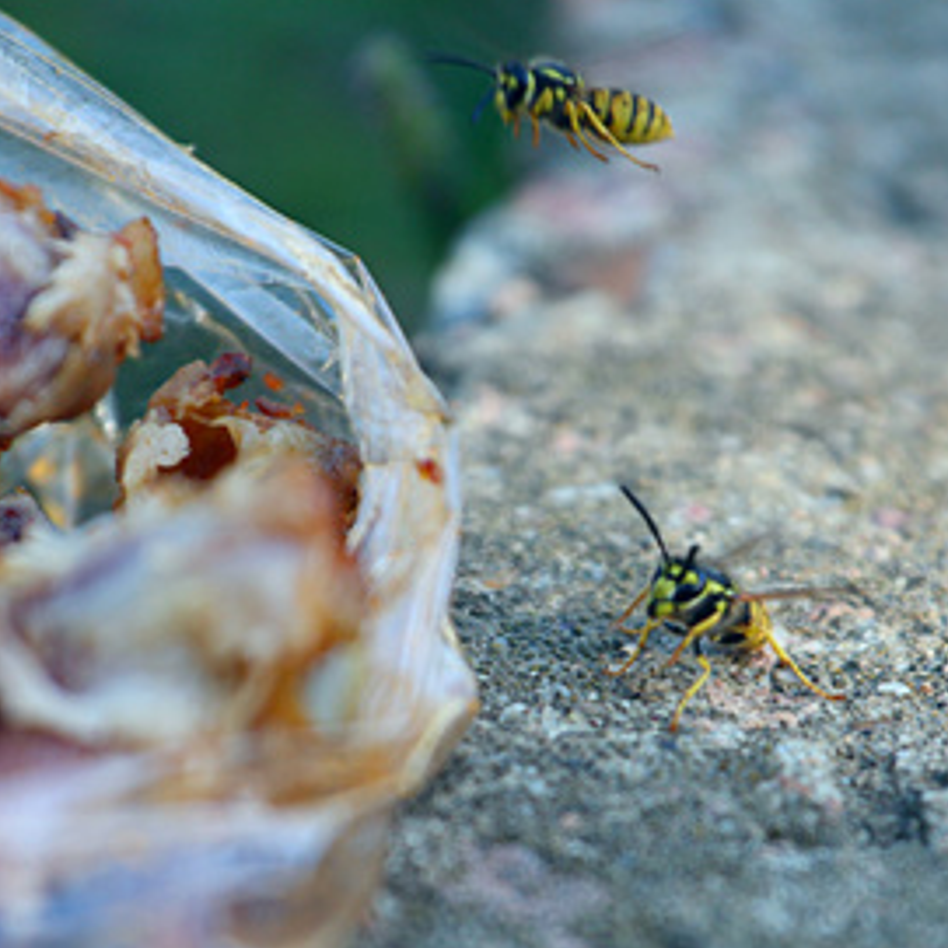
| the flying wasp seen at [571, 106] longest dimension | 0.8 in |
